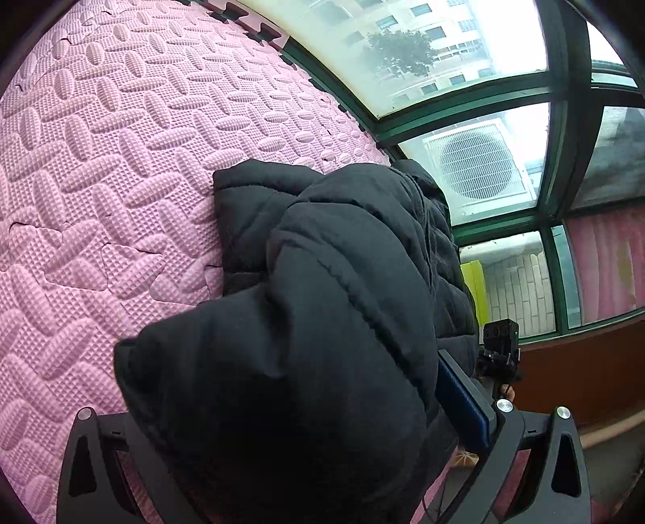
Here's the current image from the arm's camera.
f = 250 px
Using depth, how far is the spot at column 151, row 148 from the spot at column 483, row 309, in cm? Just the number.
92.8
Range to the spot at column 506, row 274, in cm? Just the number.
124.5
If you measured from the camera, would the spot at column 483, row 309 or the spot at column 234, row 179 be closer?
spot at column 234, row 179
the depth at the spot at column 200, row 205, in cm? Just the number.
14.5
What's the range from the camera to the spot at column 194, row 255, in cm? Just the number.
14.0
Looking at this photo, is the spot at column 504, row 287 farther from the camera than the spot at column 151, row 148? Write 1 for yes and 0 for no.
1
need distance the spot at column 194, row 255 to the spot at column 234, row 179
Report lengths in cm. Just the number.
5.5
Roughly how far is the spot at column 504, row 287 from the spot at column 200, row 205 in the actual scene, in cm? Just the number.
166.0
